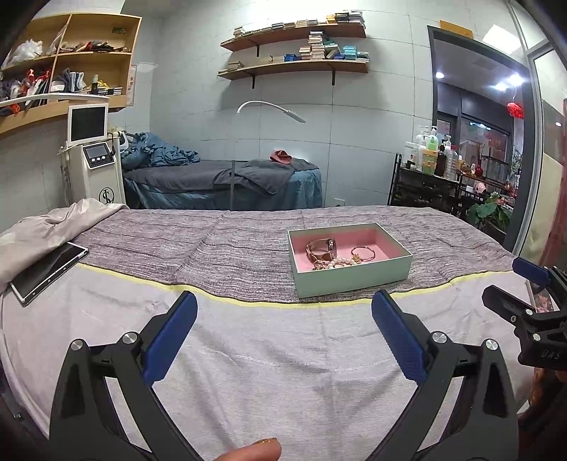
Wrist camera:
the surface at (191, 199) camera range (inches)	48.1
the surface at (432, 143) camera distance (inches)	35.8
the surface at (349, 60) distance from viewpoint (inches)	41.1
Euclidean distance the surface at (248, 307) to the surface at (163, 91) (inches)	111.7
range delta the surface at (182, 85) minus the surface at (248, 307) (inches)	60.7
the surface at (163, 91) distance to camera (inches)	78.0
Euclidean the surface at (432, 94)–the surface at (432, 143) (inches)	20.7
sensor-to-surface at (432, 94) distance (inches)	40.0
